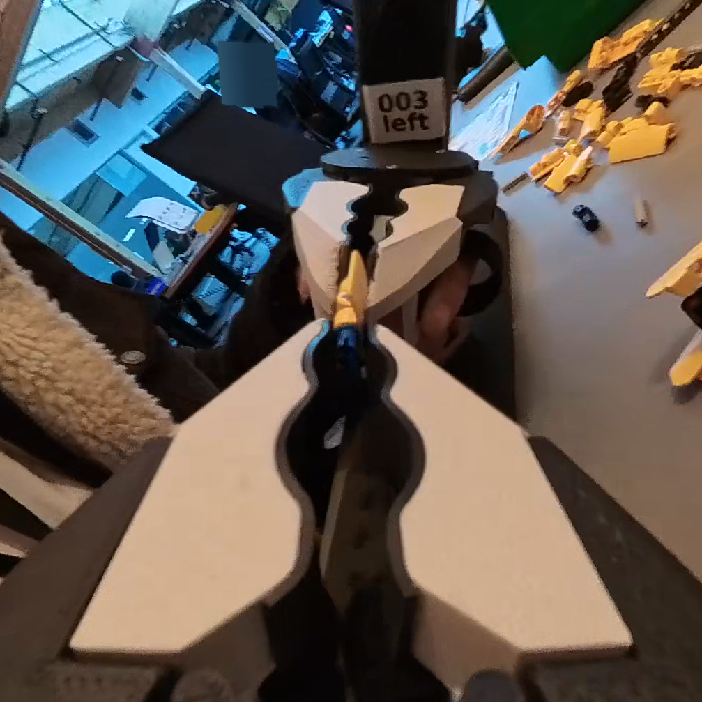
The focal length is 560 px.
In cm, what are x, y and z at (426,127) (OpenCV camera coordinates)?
(3.8, -11.0, 28.7)

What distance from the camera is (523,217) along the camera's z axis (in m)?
0.390

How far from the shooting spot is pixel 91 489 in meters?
0.304

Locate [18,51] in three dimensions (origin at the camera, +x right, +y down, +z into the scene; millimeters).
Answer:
(-2779, -2480, 4917)

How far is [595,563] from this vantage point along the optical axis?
0.071m

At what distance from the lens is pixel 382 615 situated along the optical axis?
22.0cm

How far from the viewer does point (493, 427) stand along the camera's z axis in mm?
97

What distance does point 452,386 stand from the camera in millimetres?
108

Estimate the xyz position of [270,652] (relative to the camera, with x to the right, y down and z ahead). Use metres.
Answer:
(-0.010, 0.038, 0.069)

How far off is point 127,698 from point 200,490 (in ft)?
0.101

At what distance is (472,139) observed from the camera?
57.5cm

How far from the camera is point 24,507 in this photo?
27.2cm

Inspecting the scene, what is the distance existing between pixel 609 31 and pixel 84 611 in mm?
538

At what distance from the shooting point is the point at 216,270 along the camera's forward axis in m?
3.849
